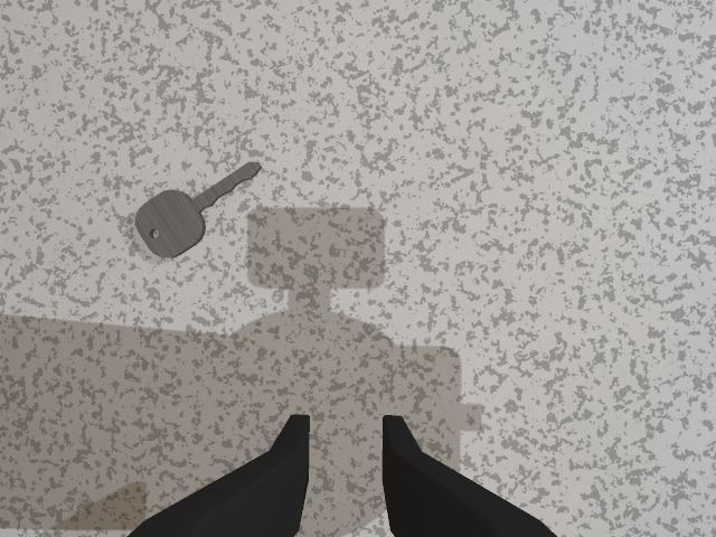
1. Tell me how far into the scene the key seen at (184, 215) sits, measured from the camera. Give it in centimeters.
17.8 centimetres
2. How far off is the spot at pixel (331, 430) from whoever took this picture (centimeters)?
18.1 centimetres
3. From where this photo was taken, how far away is the spot at pixel (254, 357) (centimeters)?
18.1 centimetres
4. How far into the scene is the spot at pixel (1, 363), counting from the camera (centimeters)?
18.4 centimetres
